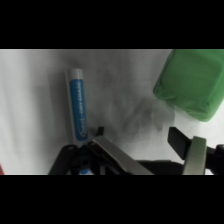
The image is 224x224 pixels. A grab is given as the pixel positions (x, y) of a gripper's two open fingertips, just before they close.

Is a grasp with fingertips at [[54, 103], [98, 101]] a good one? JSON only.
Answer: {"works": true}

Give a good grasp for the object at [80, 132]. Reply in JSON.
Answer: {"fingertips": [[59, 109], [94, 106]]}

